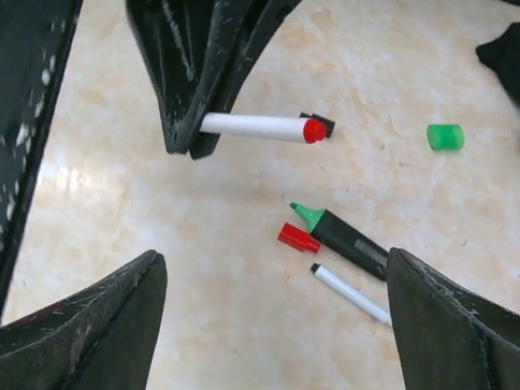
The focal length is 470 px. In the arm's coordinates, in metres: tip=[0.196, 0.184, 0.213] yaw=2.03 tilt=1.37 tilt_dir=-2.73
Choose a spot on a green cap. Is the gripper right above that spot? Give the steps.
Green cap: at (445, 133)
Spot straight below the gripper: (207, 365)
Gap right in the image: about 0.209 m
Gap up in the image: about 0.221 m
Image right, in the arm's axes = (cos(yaw), sin(yaw)) = (cos(2.03), sin(2.03)) = (-0.443, 0.896)
Image up, in the arm's axes = (-sin(yaw), cos(yaw)) = (-0.896, -0.443)
Move = gap right * image right + gap up * image up = 0.209 * (-0.443, 0.896) + 0.221 * (-0.896, -0.443) = (-0.291, 0.089) m
Goal = tip + move = (0.196, 0.184) + (-0.291, 0.089) = (-0.095, 0.273) m
Distance to move = sqrt((-0.291)^2 + 0.089^2) = 0.304 m
Lined up (within 0.02 m)? 0.304 >= 0.02, so no
